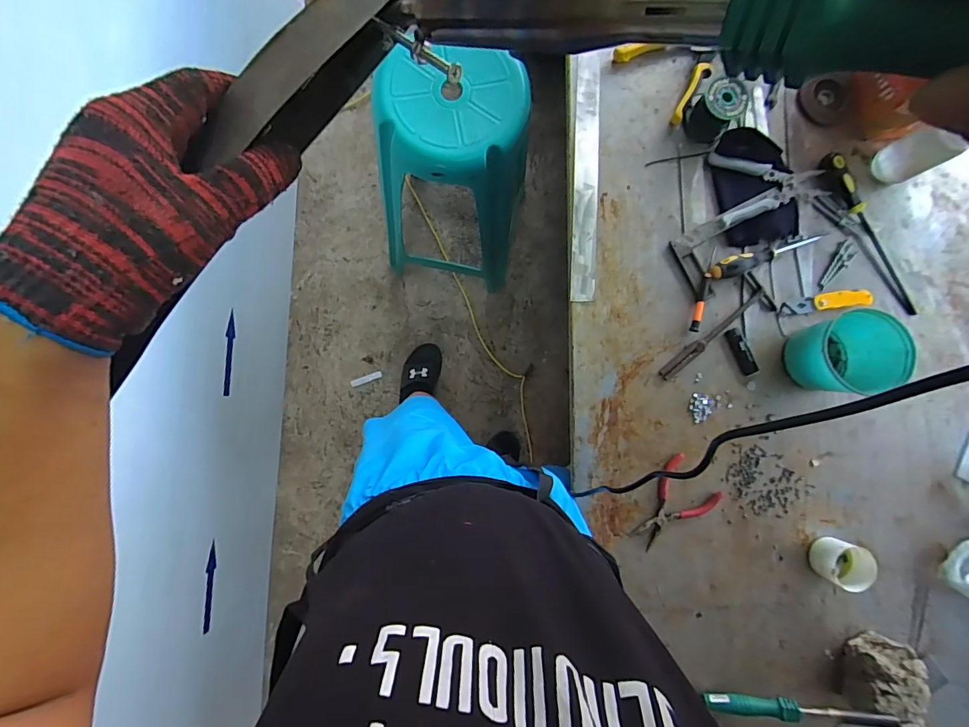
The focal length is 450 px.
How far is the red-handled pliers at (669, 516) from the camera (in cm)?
70.8
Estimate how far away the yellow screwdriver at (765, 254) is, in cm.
72.4
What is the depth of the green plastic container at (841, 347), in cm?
68.1
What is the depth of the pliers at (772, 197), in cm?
74.2
